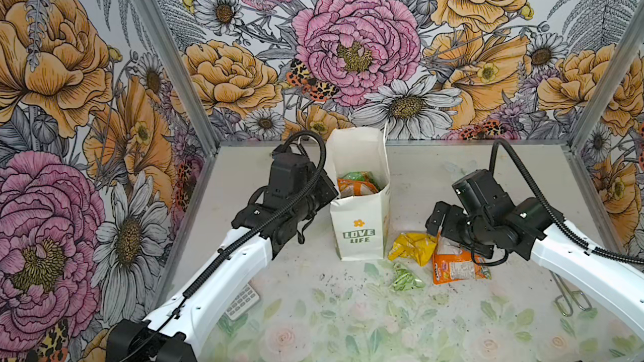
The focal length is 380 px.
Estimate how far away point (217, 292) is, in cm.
47.6
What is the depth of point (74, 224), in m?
0.715
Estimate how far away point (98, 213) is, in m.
0.772
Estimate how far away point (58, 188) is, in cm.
67.5
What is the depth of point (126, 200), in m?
0.859
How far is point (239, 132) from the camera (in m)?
1.248
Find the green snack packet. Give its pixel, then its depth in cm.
(365, 176), 98.3 cm
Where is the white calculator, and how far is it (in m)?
(248, 296), 0.896 m
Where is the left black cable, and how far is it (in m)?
(324, 167), 0.625 m
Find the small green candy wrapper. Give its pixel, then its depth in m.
(404, 279), 0.895 m
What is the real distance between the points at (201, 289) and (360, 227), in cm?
43.0
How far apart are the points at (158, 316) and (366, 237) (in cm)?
50.6
